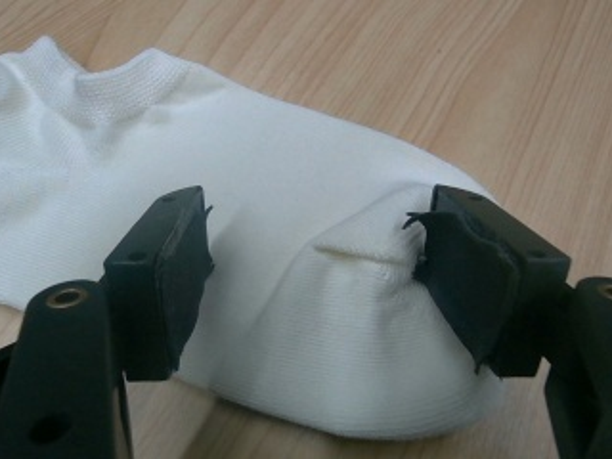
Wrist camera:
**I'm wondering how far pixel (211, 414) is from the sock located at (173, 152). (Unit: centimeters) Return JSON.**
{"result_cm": 7.0}

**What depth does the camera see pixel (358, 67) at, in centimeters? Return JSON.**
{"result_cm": 14.3}

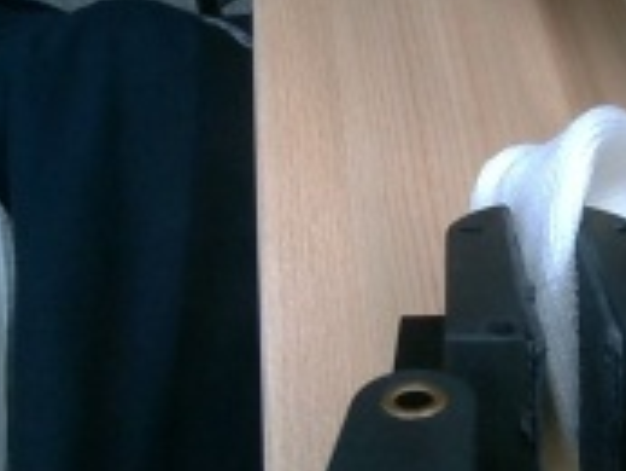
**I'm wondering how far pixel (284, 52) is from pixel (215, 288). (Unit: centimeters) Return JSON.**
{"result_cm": 7.2}

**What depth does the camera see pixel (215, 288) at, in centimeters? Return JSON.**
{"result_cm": 24.1}

